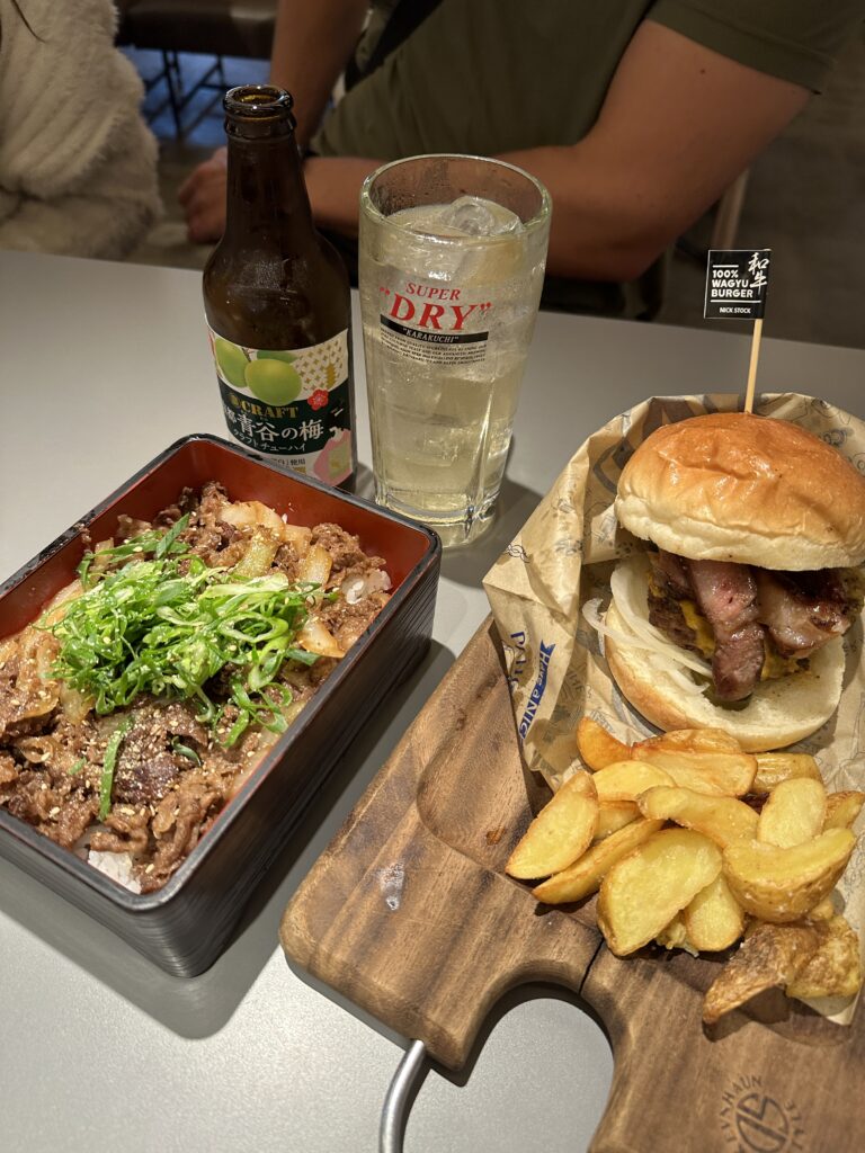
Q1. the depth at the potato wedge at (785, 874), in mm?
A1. I'd estimate 368 millimetres.

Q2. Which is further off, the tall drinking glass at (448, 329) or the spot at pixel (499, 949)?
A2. The tall drinking glass at (448, 329) is farther.

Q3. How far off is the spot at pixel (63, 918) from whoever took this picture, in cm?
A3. About 40.9 centimetres from the camera.

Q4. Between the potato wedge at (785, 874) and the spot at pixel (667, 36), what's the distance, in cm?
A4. Straight line: 47.1 centimetres.

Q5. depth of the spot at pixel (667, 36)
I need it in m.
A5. Around 0.638 metres.

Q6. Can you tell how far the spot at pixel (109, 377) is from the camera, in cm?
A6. 62.6 centimetres, roughly.

